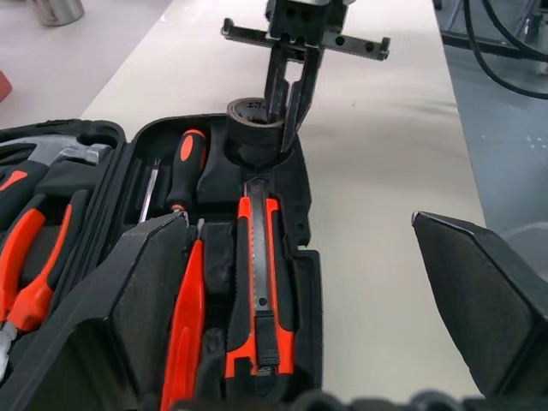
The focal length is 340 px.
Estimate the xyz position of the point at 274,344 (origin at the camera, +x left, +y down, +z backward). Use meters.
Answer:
(-0.002, 0.077, -0.188)

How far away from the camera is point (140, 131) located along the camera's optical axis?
297 mm

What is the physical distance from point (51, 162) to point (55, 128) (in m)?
0.039

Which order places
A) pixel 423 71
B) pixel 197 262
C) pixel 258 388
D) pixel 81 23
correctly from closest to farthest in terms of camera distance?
pixel 258 388, pixel 197 262, pixel 423 71, pixel 81 23

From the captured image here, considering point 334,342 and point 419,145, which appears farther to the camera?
point 419,145

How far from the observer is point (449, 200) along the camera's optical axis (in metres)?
0.262

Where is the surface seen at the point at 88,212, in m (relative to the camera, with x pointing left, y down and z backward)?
(0.131, 0.004, -0.240)

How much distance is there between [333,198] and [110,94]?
11.20 inches

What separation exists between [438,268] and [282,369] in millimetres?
123

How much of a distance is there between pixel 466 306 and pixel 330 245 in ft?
0.562

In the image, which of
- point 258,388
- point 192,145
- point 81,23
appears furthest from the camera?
point 81,23

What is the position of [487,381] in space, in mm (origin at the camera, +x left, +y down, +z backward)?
(-44, 36, -68)

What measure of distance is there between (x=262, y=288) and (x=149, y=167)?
14.8 cm

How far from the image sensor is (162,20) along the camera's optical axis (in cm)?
48.6

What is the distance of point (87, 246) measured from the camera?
0.733 ft

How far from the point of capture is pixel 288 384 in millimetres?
176

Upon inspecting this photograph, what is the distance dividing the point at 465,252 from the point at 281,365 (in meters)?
0.136

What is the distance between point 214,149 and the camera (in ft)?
0.926

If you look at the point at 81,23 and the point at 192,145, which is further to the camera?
the point at 81,23

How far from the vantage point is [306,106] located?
0.245 meters

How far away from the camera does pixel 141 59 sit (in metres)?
0.423

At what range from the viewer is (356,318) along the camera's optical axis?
213 mm

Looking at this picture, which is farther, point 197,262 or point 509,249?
point 197,262
